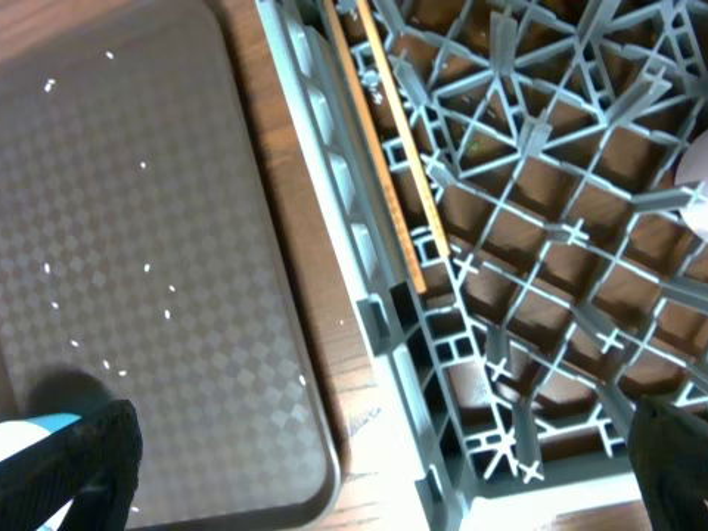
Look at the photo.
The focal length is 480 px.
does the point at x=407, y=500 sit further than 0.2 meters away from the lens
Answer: Yep.
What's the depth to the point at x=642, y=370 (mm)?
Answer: 286 millimeters.
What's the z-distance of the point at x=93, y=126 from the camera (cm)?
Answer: 39.5 centimeters.
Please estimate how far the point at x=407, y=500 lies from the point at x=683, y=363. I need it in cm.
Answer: 20.6 centimeters.
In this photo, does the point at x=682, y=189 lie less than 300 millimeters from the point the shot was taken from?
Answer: Yep.
